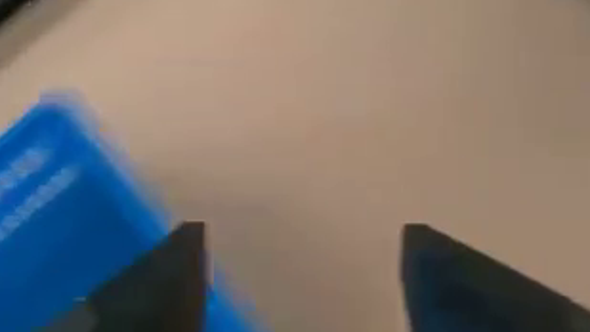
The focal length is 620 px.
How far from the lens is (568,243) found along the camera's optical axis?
27.7 cm

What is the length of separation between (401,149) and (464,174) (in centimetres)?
3.0

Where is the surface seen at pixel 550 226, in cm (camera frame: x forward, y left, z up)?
(27.9, -11.1, -2.6)

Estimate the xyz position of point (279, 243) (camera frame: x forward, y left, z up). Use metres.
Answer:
(0.287, 0.008, -0.035)

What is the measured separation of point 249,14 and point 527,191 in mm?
153

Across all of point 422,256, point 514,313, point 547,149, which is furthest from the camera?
point 547,149

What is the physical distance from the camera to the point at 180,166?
295mm

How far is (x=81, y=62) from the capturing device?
30.1 cm

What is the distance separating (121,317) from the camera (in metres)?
0.070

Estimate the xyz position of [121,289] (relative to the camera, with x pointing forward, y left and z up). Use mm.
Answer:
(78, 22, -16)

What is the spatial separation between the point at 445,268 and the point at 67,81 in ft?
0.845

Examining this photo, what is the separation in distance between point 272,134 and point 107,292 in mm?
219

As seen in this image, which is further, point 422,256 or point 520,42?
point 520,42

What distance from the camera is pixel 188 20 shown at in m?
0.301

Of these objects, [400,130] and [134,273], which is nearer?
[134,273]

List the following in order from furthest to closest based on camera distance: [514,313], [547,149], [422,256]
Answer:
[547,149], [422,256], [514,313]

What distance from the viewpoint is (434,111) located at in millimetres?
289

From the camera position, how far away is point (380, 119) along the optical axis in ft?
0.954

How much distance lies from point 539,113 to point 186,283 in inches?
9.40

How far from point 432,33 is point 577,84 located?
68 mm

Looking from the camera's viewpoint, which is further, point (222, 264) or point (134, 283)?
point (222, 264)

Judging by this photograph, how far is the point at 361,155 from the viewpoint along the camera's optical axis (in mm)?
290

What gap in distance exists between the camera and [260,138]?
29.4cm
